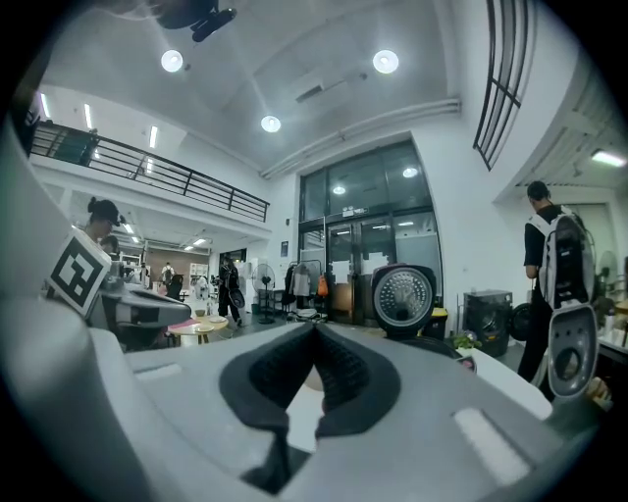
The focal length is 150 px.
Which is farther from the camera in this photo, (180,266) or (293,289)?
(180,266)

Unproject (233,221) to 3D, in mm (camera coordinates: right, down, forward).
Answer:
(-2214, -831, 3612)

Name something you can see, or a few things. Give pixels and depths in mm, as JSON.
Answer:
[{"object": "open lid", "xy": [403, 294], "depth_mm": 506}]

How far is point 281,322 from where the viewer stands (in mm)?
3311

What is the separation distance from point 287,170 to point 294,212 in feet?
5.063

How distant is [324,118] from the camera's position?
294.2 cm

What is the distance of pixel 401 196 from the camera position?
2.939 metres

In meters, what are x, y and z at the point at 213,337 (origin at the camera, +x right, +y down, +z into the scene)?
(-1.835, 1.536, 2.120)

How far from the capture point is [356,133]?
3158 millimetres

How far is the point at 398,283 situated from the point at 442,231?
261.7 cm

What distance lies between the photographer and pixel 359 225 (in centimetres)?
336.3

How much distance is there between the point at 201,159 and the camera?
300.3 cm

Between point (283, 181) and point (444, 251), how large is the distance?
4876 millimetres

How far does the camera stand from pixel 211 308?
124.3 cm

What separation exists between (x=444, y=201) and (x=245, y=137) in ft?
16.762

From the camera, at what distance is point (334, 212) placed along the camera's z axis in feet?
12.790

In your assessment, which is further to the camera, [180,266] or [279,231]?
[180,266]

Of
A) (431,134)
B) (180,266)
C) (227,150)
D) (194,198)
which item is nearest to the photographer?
(431,134)
